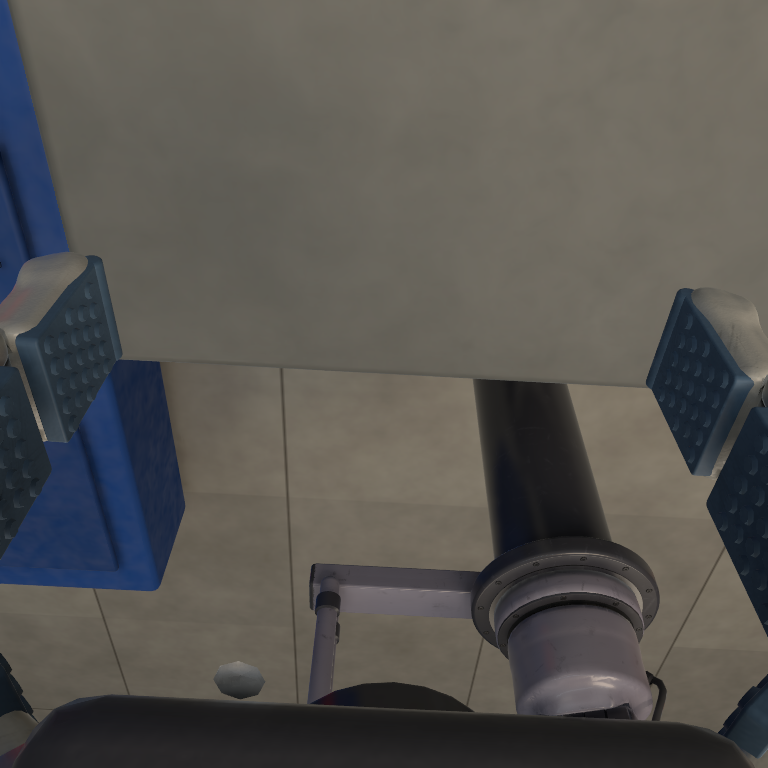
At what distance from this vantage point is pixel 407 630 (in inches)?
88.38

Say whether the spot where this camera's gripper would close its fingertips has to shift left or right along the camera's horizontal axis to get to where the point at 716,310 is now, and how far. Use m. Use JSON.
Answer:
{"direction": "right", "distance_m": 0.057}

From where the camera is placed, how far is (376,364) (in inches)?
21.02

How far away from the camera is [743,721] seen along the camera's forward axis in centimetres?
7.0

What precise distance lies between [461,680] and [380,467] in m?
1.041

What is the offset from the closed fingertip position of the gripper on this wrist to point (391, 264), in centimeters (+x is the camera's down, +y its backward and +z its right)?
(-6.8, -34.2, 0.4)

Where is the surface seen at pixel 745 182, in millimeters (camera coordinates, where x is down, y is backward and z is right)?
(-125, -441, 223)

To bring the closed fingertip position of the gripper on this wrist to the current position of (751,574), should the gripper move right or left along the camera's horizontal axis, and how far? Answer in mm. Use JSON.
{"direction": "right", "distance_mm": 53}

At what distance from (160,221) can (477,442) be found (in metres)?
1.354

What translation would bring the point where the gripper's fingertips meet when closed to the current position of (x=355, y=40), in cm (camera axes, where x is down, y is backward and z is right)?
(-17.8, -25.7, -1.7)

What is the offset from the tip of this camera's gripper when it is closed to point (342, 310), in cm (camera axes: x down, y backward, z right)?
(-3.9, -36.6, -3.0)

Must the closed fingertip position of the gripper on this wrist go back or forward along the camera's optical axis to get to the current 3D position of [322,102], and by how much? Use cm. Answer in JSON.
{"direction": "forward", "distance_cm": 27.8}

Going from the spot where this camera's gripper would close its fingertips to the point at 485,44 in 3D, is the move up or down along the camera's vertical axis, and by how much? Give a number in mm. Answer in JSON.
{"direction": "up", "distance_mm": 176}

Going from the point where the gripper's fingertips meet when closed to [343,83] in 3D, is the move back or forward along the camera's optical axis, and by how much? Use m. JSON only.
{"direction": "forward", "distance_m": 0.271}

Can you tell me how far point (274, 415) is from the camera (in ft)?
5.597

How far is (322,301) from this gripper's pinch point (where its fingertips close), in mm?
367

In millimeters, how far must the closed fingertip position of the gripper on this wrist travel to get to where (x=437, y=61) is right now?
313

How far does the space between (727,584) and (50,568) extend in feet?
5.910

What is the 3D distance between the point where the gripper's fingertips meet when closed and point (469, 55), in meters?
0.315

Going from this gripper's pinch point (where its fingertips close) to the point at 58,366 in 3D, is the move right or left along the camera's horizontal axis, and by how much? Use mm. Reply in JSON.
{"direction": "left", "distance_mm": 54}
